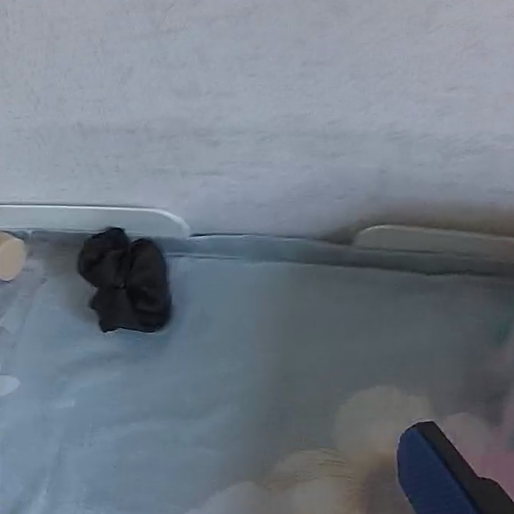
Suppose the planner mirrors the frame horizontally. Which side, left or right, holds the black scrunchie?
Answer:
right
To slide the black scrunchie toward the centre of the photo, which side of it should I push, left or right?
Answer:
left
